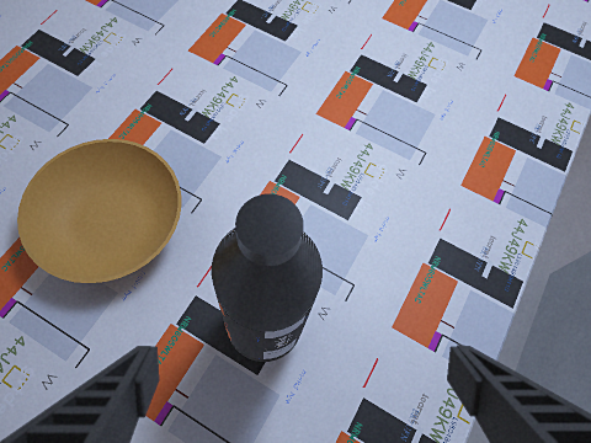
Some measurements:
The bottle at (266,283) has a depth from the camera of 8.9 inches.
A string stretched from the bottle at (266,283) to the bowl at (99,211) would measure 9.8 inches.
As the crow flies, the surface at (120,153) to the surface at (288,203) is 10.3 inches.
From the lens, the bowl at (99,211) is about 16.2 inches away.
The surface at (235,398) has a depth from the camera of 14.2 inches.
